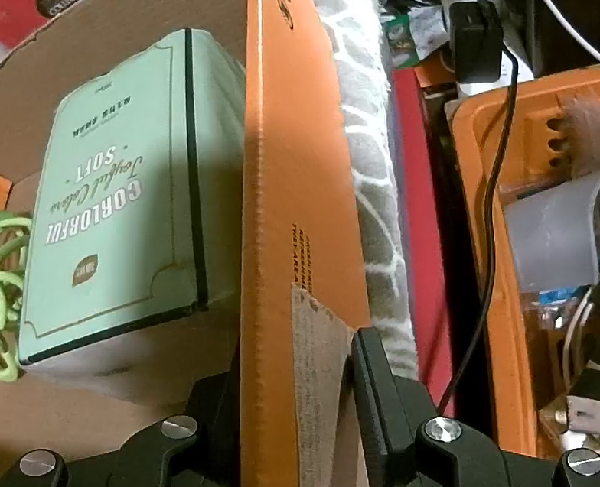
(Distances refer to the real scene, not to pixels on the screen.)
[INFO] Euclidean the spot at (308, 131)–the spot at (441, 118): 28.0 centimeters
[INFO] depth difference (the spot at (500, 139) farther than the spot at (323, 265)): 11.0 centimeters
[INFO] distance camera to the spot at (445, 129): 37.0 centimeters
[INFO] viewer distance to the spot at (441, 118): 38.2 centimeters
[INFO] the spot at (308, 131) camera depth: 14.0 centimeters
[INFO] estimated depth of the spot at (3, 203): 32.3 centimeters
